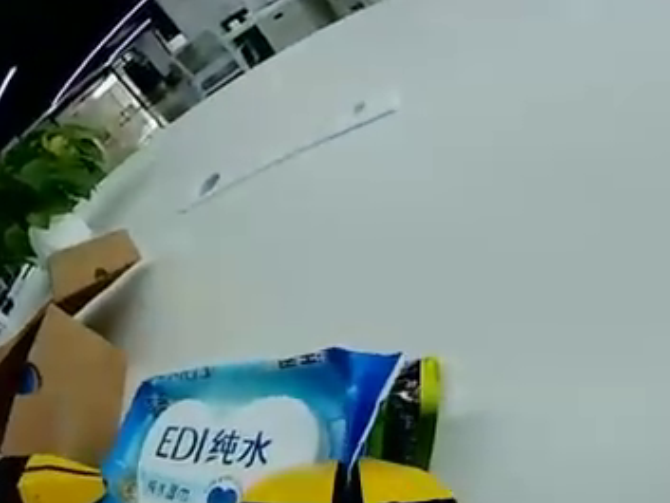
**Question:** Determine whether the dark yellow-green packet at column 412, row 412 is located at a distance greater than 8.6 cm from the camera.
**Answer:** yes

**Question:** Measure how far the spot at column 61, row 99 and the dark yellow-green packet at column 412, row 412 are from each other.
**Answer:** around 697.2 cm

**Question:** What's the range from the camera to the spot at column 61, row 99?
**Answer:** around 495.1 cm

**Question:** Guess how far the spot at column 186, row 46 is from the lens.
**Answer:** around 283.0 cm

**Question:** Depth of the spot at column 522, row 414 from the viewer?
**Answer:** around 13.3 cm

